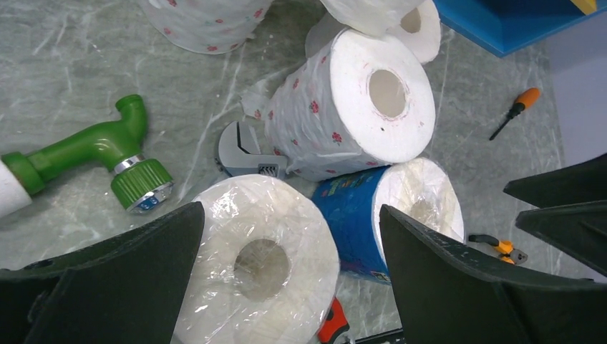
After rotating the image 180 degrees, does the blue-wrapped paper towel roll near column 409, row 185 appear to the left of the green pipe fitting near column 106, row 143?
Yes.
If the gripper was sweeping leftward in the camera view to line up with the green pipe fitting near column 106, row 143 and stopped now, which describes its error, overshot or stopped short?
Stopped short.
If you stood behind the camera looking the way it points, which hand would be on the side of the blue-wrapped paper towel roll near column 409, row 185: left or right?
Right.
